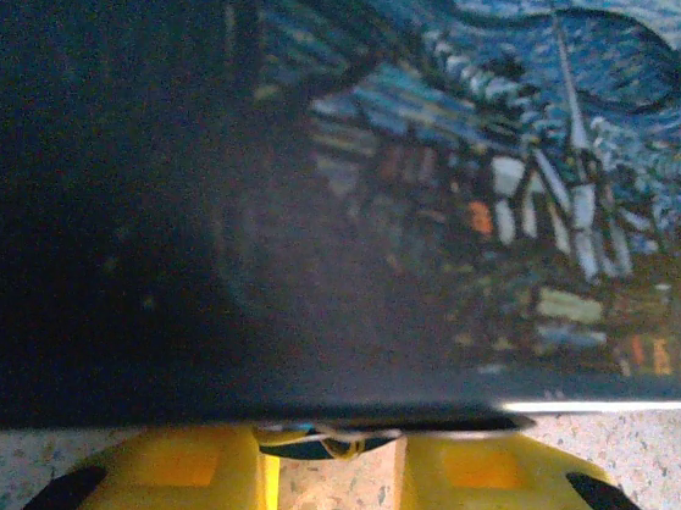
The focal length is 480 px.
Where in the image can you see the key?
[330, 445]

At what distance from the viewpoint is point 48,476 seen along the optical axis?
79 mm

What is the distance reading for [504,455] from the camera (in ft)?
0.225

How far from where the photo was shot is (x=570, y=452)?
0.461 ft

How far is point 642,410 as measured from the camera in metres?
0.161

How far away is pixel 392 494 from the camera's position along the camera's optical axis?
0.072 metres

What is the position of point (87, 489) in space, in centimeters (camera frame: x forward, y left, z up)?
(5.8, 3.1, -2.9)

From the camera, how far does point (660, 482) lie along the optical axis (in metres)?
0.157

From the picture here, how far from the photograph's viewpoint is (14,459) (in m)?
0.078

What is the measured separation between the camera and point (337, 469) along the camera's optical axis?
10.5 centimetres
